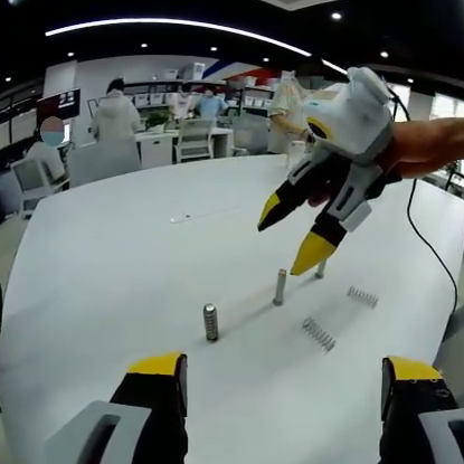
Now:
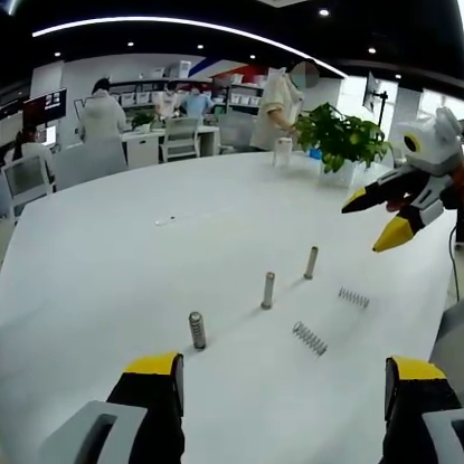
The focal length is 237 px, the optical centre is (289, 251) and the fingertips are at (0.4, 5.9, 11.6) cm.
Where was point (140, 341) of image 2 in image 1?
[151, 334]
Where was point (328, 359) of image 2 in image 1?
[334, 355]
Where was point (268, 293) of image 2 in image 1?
[280, 290]
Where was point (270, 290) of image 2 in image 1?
[281, 286]
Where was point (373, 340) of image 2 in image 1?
[380, 338]
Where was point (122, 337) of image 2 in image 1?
[133, 330]
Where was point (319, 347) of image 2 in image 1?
[328, 343]
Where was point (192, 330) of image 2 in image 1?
[206, 321]
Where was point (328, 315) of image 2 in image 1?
[337, 313]
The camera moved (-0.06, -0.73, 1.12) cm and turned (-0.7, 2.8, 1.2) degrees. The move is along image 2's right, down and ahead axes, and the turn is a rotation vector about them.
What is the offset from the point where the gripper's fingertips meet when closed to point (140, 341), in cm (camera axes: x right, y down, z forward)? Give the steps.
Match in image 1: (151, 334)
Lens distortion: too large to triangulate
Depth ≈ 23.9 cm
Right of the camera ≈ -18.8 cm
Down from the camera ≈ 11.4 cm
From the fingertips = (right, down, depth) - fingertips = (-18.8, 11.4, 23.9) - (0.4, 5.9, 11.6) = (-19.2, 5.5, 12.3) cm
Would the fingertips close on that exact spot? no
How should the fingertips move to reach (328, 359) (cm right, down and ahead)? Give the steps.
Match in image 1: (334, 355)
Lens distortion: too large to triangulate
Depth ≈ 27.1 cm
Right of the camera ≈ 4.8 cm
Down from the camera ≈ 13.5 cm
From the fingertips = (right, down, depth) - fingertips = (4.8, 13.5, 27.1) - (0.4, 5.9, 11.6) = (4.4, 7.6, 15.5) cm
Would the fingertips close on that exact spot? no
